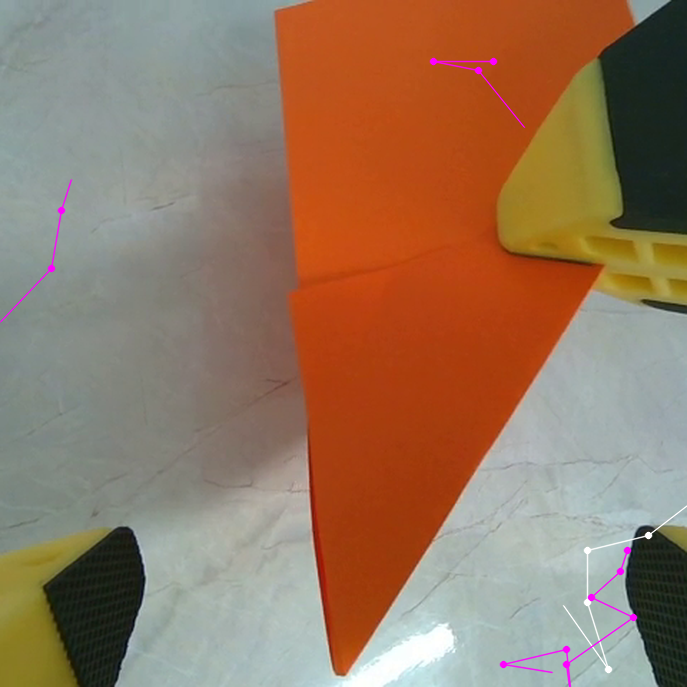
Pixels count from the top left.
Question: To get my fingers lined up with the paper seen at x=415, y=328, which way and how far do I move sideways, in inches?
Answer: right: 0.3in

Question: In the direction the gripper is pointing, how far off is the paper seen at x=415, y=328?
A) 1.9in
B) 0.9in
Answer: A

